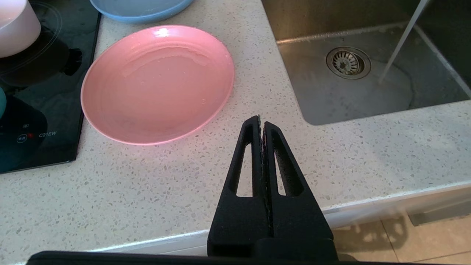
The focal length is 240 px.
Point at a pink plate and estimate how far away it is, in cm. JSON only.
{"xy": [158, 82], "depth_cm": 34.5}
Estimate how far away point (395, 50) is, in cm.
63.7
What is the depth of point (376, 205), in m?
0.266
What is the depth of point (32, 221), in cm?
26.6
